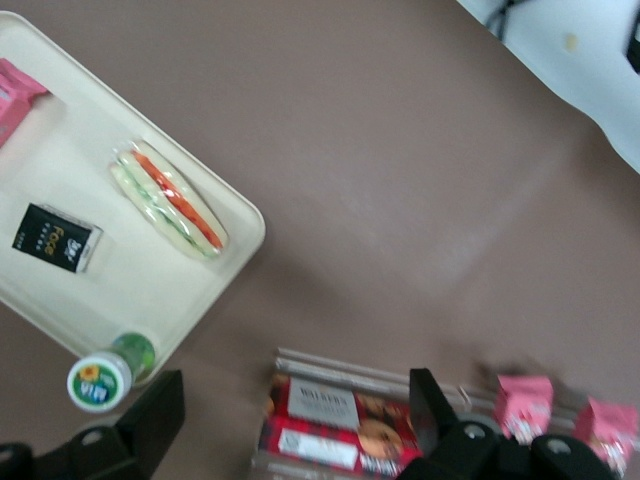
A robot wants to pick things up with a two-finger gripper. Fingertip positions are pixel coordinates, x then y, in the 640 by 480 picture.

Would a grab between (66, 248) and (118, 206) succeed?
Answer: No

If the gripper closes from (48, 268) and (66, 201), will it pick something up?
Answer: Yes

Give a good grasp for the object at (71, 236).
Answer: [[51, 267], [75, 207]]

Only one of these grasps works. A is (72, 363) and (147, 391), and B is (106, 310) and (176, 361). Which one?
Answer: A

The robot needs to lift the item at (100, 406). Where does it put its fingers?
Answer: [[86, 344], [138, 397]]

